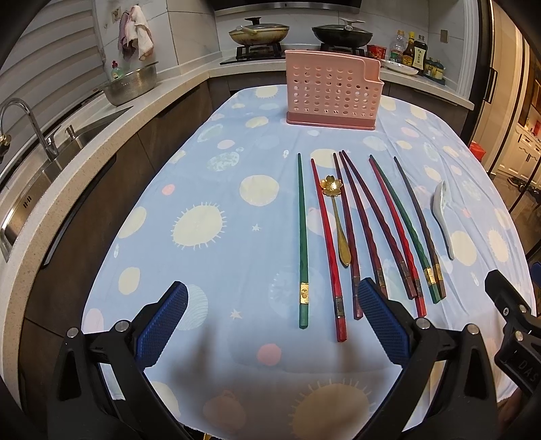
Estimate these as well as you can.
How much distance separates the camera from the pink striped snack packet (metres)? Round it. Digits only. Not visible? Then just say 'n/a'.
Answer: n/a
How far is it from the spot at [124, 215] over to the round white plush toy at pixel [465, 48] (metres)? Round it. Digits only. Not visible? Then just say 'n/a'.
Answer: n/a
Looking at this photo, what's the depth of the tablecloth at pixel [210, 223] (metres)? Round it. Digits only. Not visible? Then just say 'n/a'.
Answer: 0.23
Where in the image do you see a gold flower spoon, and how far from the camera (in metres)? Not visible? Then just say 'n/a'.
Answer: [335, 216], 0.23 m
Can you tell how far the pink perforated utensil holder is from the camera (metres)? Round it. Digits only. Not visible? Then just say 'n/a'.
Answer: 0.31
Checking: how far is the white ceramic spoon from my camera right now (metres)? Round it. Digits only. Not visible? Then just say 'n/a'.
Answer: 0.21
